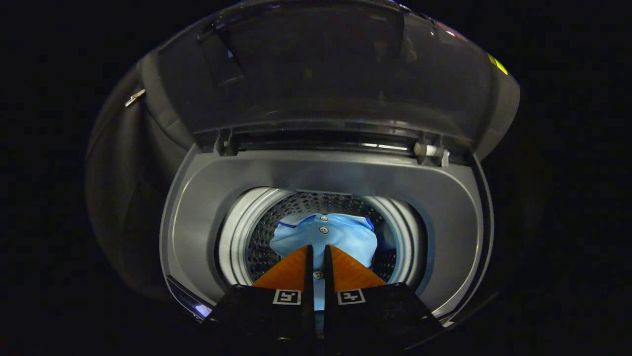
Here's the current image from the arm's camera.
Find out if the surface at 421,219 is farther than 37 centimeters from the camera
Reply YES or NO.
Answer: NO
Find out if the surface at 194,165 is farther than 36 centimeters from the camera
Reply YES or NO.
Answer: NO
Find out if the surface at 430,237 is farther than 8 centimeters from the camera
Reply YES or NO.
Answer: YES
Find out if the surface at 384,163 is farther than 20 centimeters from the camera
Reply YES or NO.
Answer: NO
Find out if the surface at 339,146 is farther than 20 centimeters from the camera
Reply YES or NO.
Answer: NO
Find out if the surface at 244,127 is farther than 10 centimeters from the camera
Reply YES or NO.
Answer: YES
